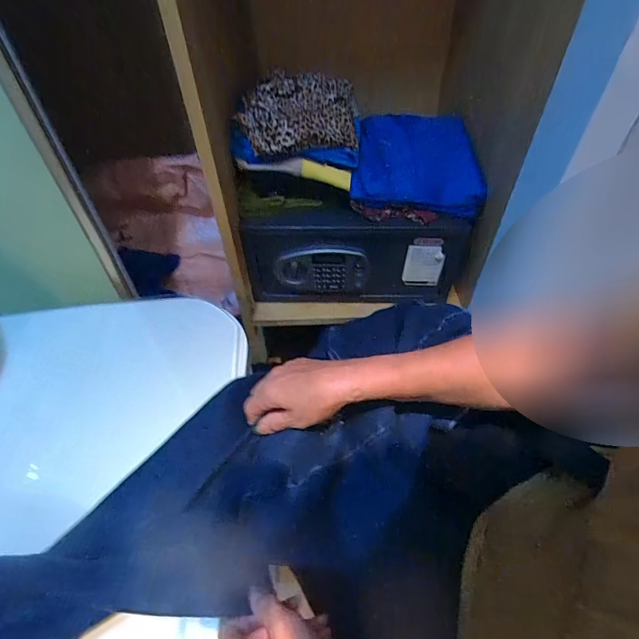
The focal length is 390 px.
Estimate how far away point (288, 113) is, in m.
0.595
